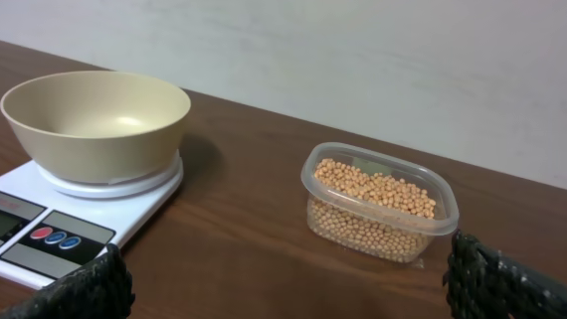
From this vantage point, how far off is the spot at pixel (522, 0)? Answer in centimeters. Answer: 48.0 cm, roughly.
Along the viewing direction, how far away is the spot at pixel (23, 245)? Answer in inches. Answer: Maybe 10.3 in.
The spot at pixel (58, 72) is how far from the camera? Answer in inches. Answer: Depth: 24.5 in.
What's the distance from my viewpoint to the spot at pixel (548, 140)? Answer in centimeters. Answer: It's roughly 56.0 cm from the lens.
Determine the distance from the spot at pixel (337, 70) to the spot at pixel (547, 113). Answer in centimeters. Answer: Roughly 35.8 cm.
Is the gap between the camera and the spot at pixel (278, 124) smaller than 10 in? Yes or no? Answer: no
